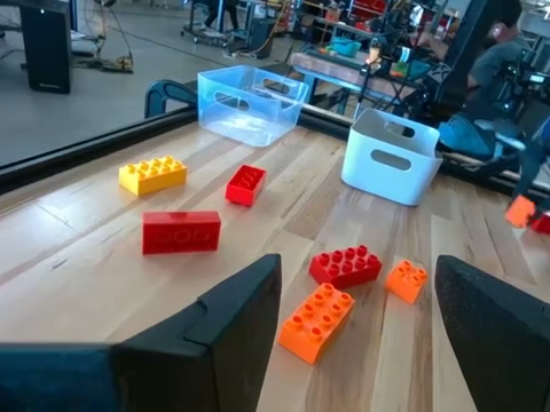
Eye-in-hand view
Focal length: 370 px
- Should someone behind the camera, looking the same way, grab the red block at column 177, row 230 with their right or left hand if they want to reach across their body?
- right
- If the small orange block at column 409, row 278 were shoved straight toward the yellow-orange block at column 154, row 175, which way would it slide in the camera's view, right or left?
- left
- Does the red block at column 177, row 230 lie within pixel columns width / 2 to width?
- no
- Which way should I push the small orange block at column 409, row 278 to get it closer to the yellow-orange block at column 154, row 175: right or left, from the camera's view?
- left
